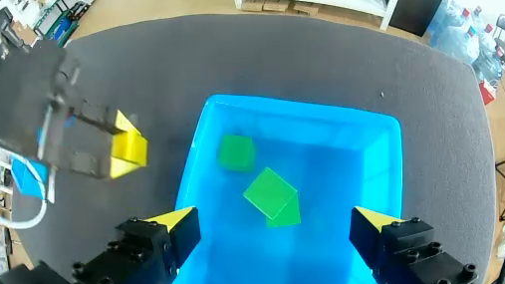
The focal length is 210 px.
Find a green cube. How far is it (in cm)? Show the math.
Position in the image: (237, 155)
Edges: (234, 171), (239, 135)
Size in pixels = sqrt((239 - 234)^2 + (171 - 135)^2) = 36 px
Actual size: about 3.6 cm
Depth = focal length * actual size / size in pixels = 210 * 3.6 / 36 = 21.0 cm
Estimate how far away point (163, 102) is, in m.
0.264
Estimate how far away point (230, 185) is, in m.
0.212
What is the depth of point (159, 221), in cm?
7.7
